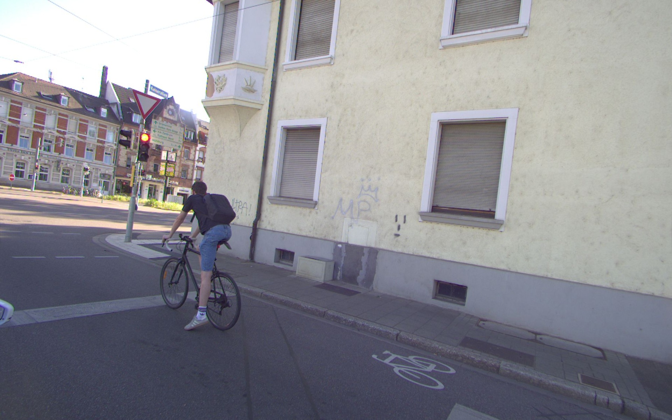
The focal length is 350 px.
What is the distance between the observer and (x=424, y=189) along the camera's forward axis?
269 inches

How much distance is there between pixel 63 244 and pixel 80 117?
175ft

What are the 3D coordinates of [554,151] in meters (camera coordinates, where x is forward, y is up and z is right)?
(5.75, 1.09, 3.61)

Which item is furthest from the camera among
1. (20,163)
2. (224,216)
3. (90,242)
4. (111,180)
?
(111,180)

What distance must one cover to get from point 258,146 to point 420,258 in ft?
17.1

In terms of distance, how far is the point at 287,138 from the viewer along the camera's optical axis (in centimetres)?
895

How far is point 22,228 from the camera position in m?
10.3

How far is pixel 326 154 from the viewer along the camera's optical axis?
809 centimetres

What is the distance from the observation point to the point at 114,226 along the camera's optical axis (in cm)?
1413

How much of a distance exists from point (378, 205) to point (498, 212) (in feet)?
7.66

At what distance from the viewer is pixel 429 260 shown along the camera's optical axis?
6663 millimetres

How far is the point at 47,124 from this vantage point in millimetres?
46967

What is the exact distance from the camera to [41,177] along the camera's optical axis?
4754 cm

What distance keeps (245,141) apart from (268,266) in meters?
3.41

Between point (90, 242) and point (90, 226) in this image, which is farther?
point (90, 226)

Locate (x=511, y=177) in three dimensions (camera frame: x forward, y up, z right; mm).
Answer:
(6037, 697, 3046)

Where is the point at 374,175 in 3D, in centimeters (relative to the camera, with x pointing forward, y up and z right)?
(743, 91, 79)

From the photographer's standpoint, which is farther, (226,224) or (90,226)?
(90,226)

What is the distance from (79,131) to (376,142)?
58.2m

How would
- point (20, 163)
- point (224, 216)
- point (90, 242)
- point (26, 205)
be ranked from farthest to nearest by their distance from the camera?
point (20, 163), point (26, 205), point (90, 242), point (224, 216)

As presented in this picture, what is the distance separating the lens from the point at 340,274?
764cm

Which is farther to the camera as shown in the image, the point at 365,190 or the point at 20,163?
the point at 20,163

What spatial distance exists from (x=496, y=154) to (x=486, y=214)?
1.07 m
